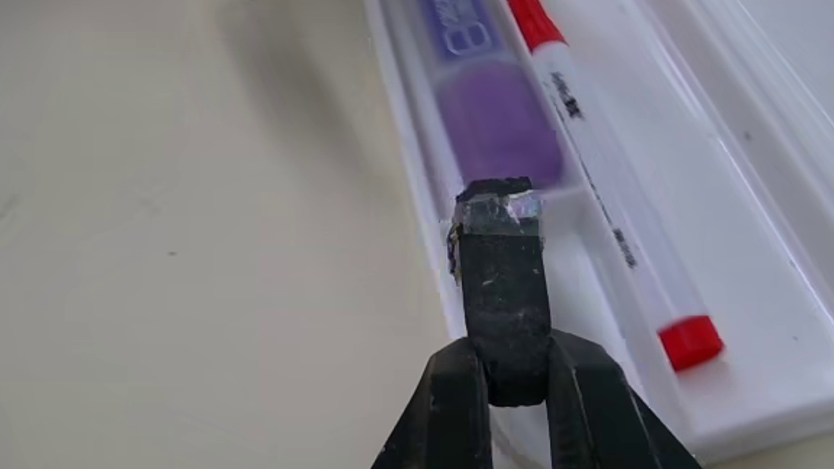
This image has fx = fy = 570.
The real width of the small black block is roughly 14 mm.
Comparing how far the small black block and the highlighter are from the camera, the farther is the highlighter.
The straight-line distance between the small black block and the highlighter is 76 mm.
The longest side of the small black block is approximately 42 mm.
